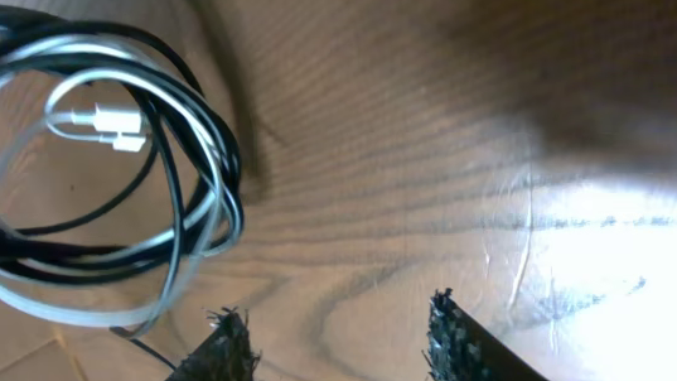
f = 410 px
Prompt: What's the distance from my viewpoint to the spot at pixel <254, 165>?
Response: Roughly 20.4cm

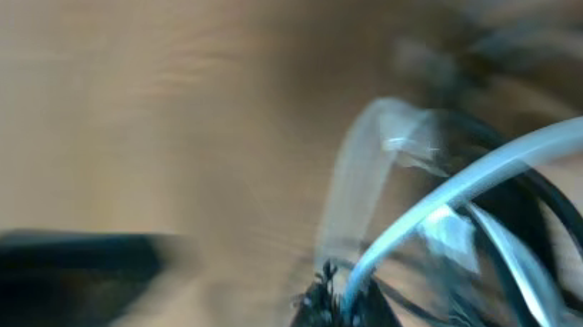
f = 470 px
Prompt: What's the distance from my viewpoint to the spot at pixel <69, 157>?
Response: Roughly 86.1cm

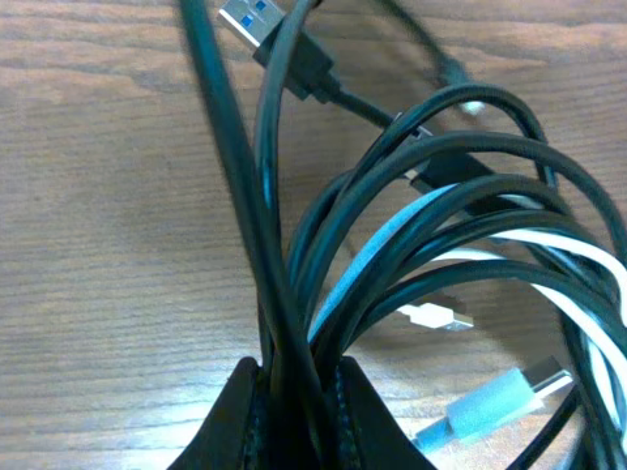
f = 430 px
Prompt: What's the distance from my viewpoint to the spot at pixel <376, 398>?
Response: Roughly 7.1cm

